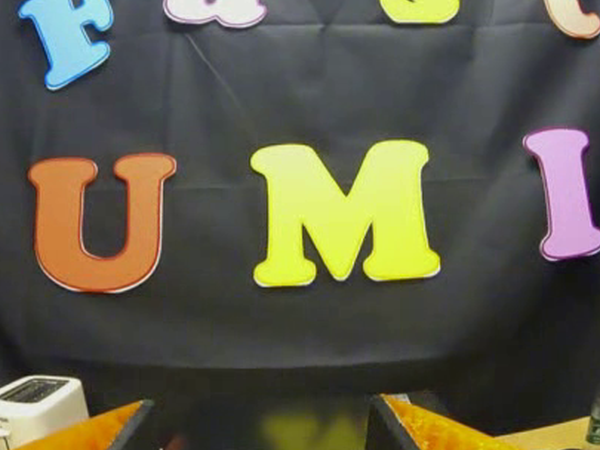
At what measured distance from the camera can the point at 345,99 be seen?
89.5cm

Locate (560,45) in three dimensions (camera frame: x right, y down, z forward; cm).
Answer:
(59.0, -44.3, 87.0)

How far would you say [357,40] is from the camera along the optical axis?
895 millimetres

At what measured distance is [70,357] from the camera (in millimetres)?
783

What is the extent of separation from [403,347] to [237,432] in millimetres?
404

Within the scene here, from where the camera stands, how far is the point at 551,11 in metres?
0.870

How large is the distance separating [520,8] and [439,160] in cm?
46.6

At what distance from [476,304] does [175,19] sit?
890 mm

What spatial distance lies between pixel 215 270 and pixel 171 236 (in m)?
0.108

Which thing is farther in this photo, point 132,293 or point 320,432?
point 132,293

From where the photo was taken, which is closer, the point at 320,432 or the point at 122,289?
the point at 320,432

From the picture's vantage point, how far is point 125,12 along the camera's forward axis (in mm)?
902

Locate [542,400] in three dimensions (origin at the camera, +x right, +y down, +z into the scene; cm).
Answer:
(49.4, 40.9, 80.9)

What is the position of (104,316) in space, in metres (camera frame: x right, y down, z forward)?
(-0.353, 0.193, 0.797)

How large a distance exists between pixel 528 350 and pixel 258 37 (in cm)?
88.6

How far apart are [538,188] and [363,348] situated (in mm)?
478

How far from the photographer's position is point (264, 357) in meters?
0.784

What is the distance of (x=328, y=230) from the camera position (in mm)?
847

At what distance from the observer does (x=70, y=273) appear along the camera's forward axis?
0.810 m

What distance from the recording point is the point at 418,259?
836mm

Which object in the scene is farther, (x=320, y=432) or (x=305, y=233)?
(x=305, y=233)
